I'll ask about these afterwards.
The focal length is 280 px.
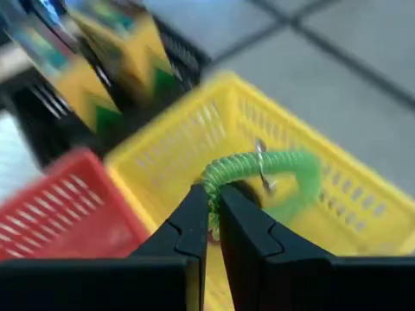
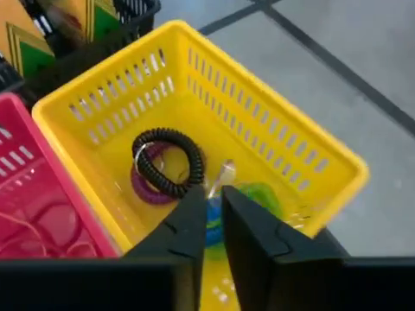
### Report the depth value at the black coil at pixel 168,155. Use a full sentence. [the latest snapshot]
From the look of it, the black coil at pixel 168,155 is 0.206 m from the camera.

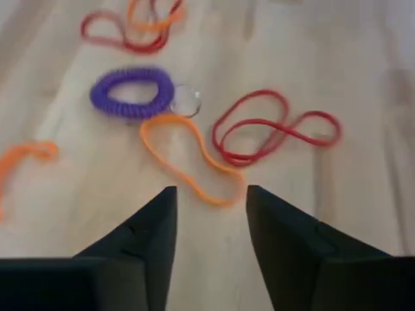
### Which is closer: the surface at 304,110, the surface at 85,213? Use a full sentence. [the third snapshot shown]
Between the surface at 304,110 and the surface at 85,213, the one closer to the camera is the surface at 85,213.

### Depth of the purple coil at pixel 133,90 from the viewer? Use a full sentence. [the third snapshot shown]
The z-distance from the camera to the purple coil at pixel 133,90 is 0.196 m.

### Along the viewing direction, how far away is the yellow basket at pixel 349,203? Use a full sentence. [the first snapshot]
The estimated depth of the yellow basket at pixel 349,203 from the camera is 0.185 m.

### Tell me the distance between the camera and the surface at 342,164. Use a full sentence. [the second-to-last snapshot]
Along the camera's viewing axis, the surface at 342,164 is 0.146 m out.

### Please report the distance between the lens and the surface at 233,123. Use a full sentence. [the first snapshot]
In camera coordinates, the surface at 233,123 has a depth of 0.227 m.

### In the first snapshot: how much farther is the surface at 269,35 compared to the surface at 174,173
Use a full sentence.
The range offset of the surface at 269,35 beyond the surface at 174,173 is 0.297 m.

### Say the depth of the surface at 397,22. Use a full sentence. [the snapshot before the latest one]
Measured from the camera, the surface at 397,22 is 0.962 m away.

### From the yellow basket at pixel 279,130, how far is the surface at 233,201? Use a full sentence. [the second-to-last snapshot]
Measured point to point, the yellow basket at pixel 279,130 and the surface at 233,201 are 0.090 m apart.

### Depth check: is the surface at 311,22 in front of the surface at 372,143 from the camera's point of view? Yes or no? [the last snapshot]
no

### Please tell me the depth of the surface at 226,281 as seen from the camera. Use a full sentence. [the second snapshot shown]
Seen from the camera, the surface at 226,281 lies at a depth of 0.173 m.

